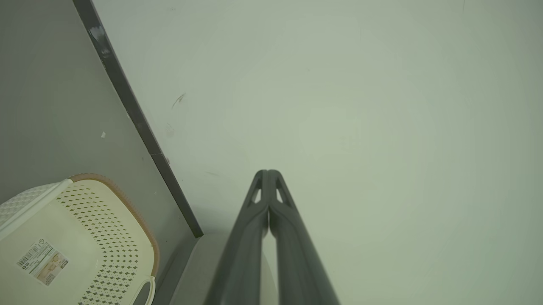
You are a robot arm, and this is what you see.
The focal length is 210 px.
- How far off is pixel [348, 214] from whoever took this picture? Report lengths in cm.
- 71.9 cm
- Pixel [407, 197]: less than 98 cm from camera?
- yes
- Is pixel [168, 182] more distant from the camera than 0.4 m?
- yes
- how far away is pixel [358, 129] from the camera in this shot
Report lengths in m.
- 0.554 m
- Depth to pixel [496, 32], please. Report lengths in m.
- 0.392 m
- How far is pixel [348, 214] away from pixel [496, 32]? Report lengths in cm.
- 60.5 cm
